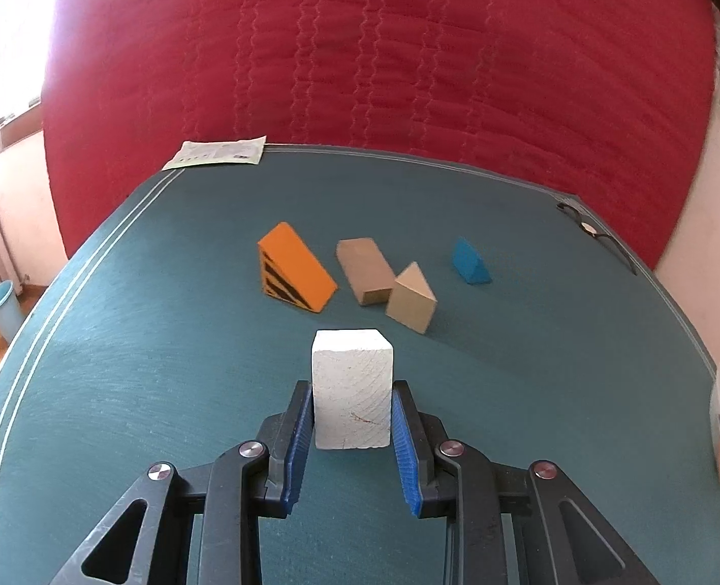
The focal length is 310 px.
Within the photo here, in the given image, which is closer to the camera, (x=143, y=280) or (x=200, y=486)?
(x=200, y=486)

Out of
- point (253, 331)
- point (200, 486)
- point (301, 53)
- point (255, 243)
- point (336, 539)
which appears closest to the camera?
point (200, 486)

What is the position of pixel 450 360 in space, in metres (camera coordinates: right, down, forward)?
(0.055, 0.041, 0.181)

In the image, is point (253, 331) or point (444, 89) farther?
point (444, 89)

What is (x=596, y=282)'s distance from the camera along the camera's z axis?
285 mm

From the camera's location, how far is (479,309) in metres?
0.22

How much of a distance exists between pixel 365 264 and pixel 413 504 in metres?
0.17

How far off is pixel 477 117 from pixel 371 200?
1.035 ft

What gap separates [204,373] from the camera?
15.0 centimetres

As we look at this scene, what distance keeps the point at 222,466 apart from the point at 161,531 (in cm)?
2.6

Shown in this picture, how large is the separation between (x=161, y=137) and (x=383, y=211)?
453 mm

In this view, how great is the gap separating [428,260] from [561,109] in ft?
1.63

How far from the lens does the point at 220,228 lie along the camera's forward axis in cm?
25.8

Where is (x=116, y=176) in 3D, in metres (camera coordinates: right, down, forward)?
(-0.491, -0.245, 0.462)

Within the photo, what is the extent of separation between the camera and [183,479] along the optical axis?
0.06 metres

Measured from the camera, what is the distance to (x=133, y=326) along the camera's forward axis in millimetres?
164

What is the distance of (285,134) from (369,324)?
417 millimetres

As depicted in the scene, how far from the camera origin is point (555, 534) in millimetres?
41

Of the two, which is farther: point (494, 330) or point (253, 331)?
point (494, 330)

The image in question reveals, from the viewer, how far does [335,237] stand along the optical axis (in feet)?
0.88

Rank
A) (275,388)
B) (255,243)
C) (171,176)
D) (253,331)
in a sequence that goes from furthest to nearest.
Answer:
(171,176) → (255,243) → (253,331) → (275,388)

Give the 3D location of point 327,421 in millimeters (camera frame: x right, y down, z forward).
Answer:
(-12, 48, 110)

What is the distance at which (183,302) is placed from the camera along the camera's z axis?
18.6cm
